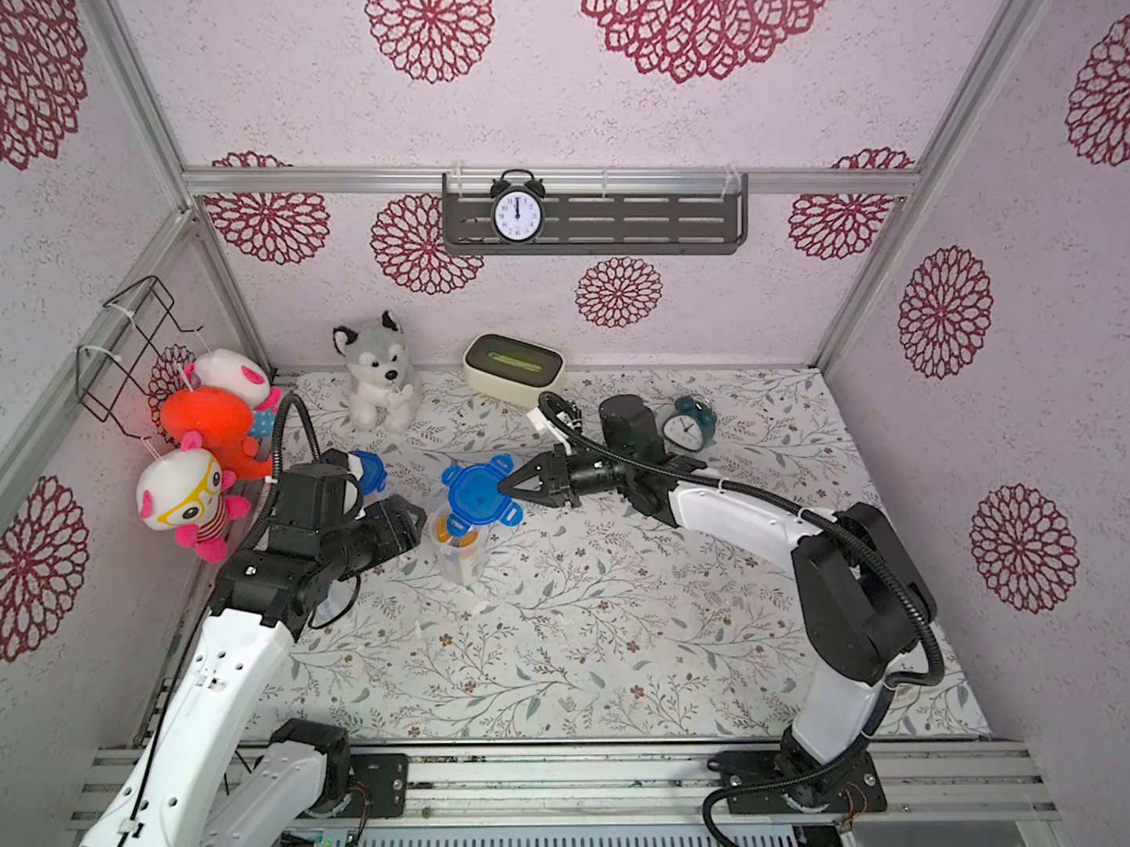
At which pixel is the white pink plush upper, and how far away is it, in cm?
(214, 367), 95.7 cm
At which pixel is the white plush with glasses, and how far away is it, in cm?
(183, 489), 81.2 cm
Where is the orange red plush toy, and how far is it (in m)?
(218, 416), 0.907 m
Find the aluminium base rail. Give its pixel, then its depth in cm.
(983, 779), 77.2 cm
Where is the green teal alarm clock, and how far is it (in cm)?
(689, 426), 107.5 cm
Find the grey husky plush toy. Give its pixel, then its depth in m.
(380, 360), 1.007 m
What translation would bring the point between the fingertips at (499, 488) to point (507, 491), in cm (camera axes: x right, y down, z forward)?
1.2, 0.3, -1.2
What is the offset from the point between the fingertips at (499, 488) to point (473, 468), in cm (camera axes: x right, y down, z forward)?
-3.5, -2.6, 0.9
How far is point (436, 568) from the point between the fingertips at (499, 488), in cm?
22.9
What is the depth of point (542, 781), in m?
0.77
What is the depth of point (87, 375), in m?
0.73
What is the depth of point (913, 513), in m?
1.02
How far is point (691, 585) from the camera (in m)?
0.94
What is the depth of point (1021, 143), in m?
0.79
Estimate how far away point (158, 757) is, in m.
0.42
